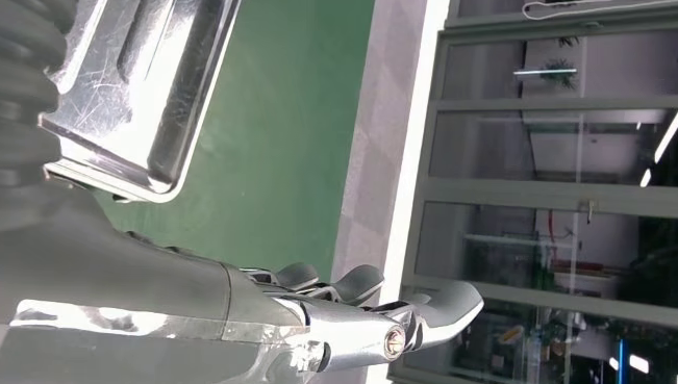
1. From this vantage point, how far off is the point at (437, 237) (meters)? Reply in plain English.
The camera sees the point at (437, 237) at a depth of 2.90 metres.
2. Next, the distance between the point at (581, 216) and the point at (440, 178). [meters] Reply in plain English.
The direct distance between the point at (581, 216) and the point at (440, 178) works out to 0.88 metres.
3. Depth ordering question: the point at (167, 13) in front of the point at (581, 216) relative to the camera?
yes
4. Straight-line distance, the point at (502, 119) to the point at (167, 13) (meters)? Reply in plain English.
In the real scene, the point at (502, 119) and the point at (167, 13) are separated by 2.90 metres, point to point.
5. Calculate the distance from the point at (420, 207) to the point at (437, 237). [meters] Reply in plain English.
The direct distance between the point at (420, 207) and the point at (437, 237) works out to 0.23 metres.
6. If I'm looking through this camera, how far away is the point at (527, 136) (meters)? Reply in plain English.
The point at (527, 136) lies at roughly 2.88 metres from the camera.
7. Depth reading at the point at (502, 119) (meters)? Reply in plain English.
The distance between the camera and the point at (502, 119) comes out to 2.94 metres.
